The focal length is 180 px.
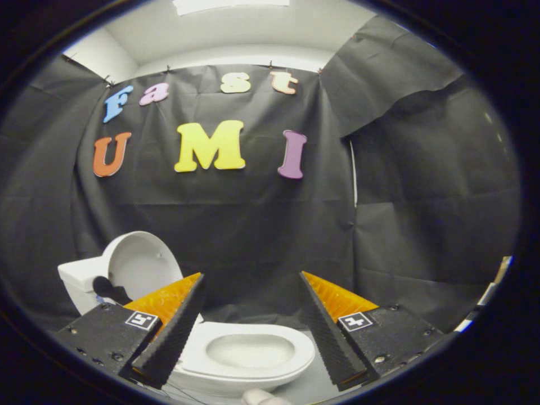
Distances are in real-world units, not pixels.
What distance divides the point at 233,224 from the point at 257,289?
0.511 meters

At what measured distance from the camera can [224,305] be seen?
3.269 feet

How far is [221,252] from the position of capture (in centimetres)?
98.3

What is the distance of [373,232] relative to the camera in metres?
0.807

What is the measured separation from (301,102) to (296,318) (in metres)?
1.701

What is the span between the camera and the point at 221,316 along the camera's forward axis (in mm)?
970

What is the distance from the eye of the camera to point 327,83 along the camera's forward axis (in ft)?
3.046

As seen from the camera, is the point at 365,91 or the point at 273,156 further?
the point at 273,156

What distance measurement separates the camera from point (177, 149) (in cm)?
91.7

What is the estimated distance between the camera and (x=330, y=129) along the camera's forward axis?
0.988 meters

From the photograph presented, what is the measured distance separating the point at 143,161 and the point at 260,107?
0.818m

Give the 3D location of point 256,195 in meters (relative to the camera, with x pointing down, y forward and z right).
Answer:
(-0.045, 0.998, -0.072)

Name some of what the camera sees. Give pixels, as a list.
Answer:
- bowl [250,354]

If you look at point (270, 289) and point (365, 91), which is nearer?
point (365, 91)

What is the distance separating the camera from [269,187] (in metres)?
1.006

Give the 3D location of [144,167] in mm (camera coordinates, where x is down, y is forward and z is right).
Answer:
(-250, 883, -753)

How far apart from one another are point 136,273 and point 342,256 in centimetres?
102.2
